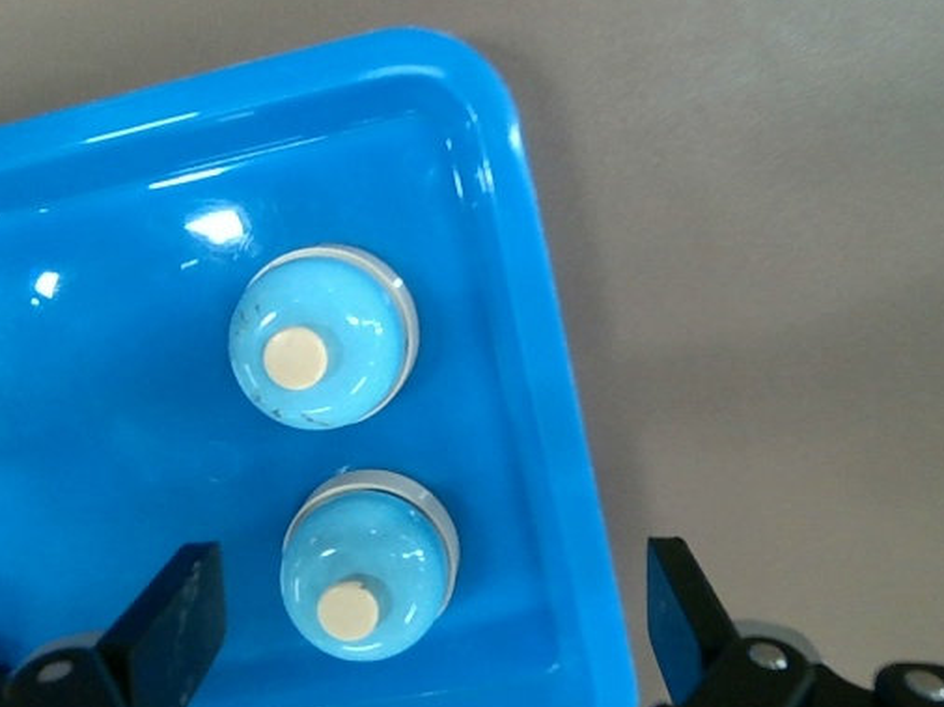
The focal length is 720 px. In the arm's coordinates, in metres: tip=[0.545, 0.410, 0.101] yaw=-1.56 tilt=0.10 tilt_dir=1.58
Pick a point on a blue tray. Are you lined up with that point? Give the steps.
Blue tray: pixel (73, 250)
Where the gripper would land: (478, 422)
Gap right in the image ≈ -0.149 m
Gap up in the image ≈ 0.065 m
Image right, in the arm's axes = (cos(yaw), sin(yaw)) = (cos(-1.56), sin(-1.56)) = (0.011, -1.000)
Image up, in the arm's axes = (-sin(yaw), cos(yaw)) = (1.000, 0.011)
Move = gap right × image right + gap up × image up = -0.149 × (0.011, -1.000) + 0.065 × (1.000, 0.011) = (0.063, 0.150) m
Goal = tip + move = (0.545, 0.410) + (0.063, 0.150) = (0.608, 0.560) m
Length of the move = √(0.063² + 0.150²) = 0.163 m
Lined up (within 0.02 m)? 0.163 ≥ 0.02, so no
